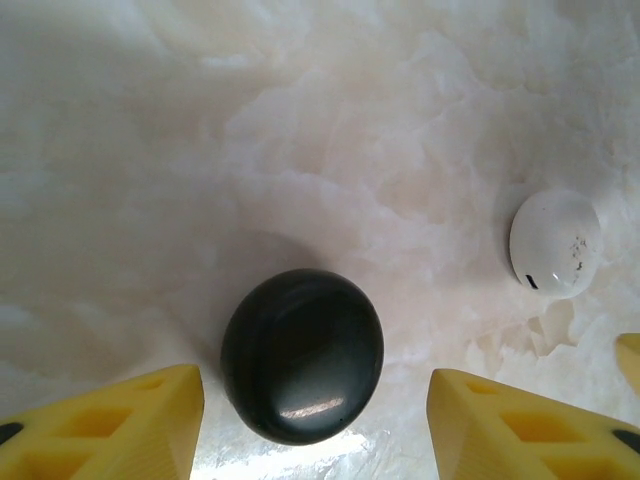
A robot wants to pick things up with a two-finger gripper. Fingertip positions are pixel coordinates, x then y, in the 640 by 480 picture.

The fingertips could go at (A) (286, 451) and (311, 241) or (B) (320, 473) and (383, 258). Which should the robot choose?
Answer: A

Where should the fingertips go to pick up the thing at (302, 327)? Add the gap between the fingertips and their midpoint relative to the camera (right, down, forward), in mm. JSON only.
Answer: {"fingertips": [[233, 462], [344, 245]], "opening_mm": 72, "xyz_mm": [-6, 31, 119]}

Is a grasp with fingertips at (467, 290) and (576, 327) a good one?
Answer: No

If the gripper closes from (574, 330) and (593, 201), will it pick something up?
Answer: No

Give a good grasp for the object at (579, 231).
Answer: [[538, 319], [540, 166]]

